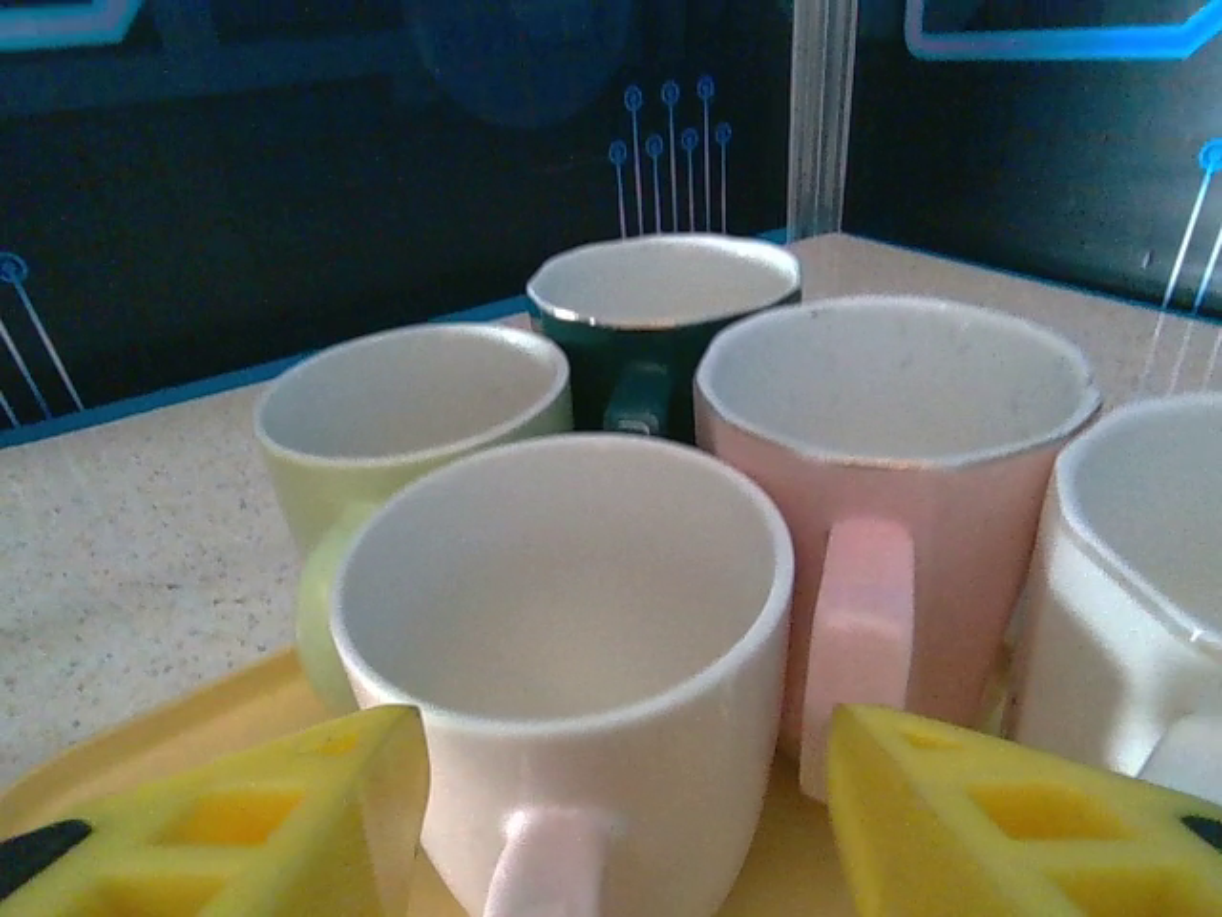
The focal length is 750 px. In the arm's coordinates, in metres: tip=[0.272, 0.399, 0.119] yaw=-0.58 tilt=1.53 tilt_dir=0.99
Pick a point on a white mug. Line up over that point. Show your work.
White mug: pixel (569, 597)
Spot straight below the gripper: (629, 795)
Error right in the image ≈ -0.014 m
Error up in the image ≈ 0.070 m
Image right, in the arm's axes = (cos(yaw), sin(yaw)) = (cos(-0.58), sin(-0.58)) = (0.836, -0.548)
Image up, in the arm's axes = (-sin(yaw), cos(yaw)) = (0.548, 0.836)
Move = error right * image right + error up * image up = -0.014 * (0.836, -0.548) + 0.070 * (0.548, 0.836) = (0.027, 0.066) m
New position = tip + move = (0.272, 0.399) + (0.027, 0.066) = (0.299, 0.465) m
Length of the move = sqrt(0.027^2 + 0.066^2) = 0.071 m
Lined up before moving (within 0.02 m)? 0.071 >= 0.02, so no
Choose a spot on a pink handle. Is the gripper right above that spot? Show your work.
Pink handle: pixel (860, 660)
Spot straight below the gripper: (629, 795)
Error right in the image ≈ 0.037 m
Error up in the image ≈ 0.022 m
Image right, in the arm's axes = (cos(yaw), sin(yaw)) = (cos(-0.58), sin(-0.58)) = (0.836, -0.548)
Image up, in the arm's axes = (-sin(yaw), cos(yaw)) = (0.548, 0.836)
Move = error right * image right + error up * image up = 0.037 * (0.836, -0.548) + 0.022 * (0.548, 0.836) = (0.043, -0.002) m
New position = tip + move = (0.272, 0.399) + (0.043, -0.002) = (0.315, 0.397) m
Length of the move = sqrt(0.043^2 + (-0.002)^2) = 0.043 m
Lined up (within 0.02 m)? 0.043 >= 0.02, so no
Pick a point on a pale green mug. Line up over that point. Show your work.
Pale green mug: pixel (379, 409)
Spot straight below the gripper: (629, 795)
Error right in the image ≈ -0.070 m
Error up in the image ≈ 0.133 m
Image right, in the arm's axes = (cos(yaw), sin(yaw)) = (cos(-0.58), sin(-0.58)) = (0.836, -0.548)
Image up, in the arm's axes = (-sin(yaw), cos(yaw)) = (0.548, 0.836)
Move = error right * image right + error up * image up = -0.070 * (0.836, -0.548) + 0.133 * (0.548, 0.836) = (0.014, 0.150) m
New position = tip + move = (0.272, 0.399) + (0.014, 0.150) = (0.286, 0.549) m
Length of the move = sqrt(0.014^2 + 0.150^2) = 0.151 m
Lined up before moving (within 0.02 m)? 0.151 >= 0.02, so no
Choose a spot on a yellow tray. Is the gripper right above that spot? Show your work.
Yellow tray: pixel (264, 702)
Spot straight below the gripper: (629, 795)
Error right in the image ≈ -0.120 m
Error up in the image ≈ 0.107 m
Image right, in the arm's axes = (cos(yaw), sin(yaw)) = (cos(-0.58), sin(-0.58)) = (0.836, -0.548)
Image up, in the arm's axes = (-sin(yaw), cos(yaw)) = (0.548, 0.836)
Move = error right * image right + error up * image up = -0.120 * (0.836, -0.548) + 0.107 * (0.548, 0.836) = (-0.042, 0.155) m
New position = tip + move = (0.272, 0.399) + (-0.042, 0.155) = (0.230, 0.554) m
Length of the move = sqrt((-0.042)^2 + 0.155^2) = 0.161 m
Lined up (within 0.02 m)? 0.161 >= 0.02, so no
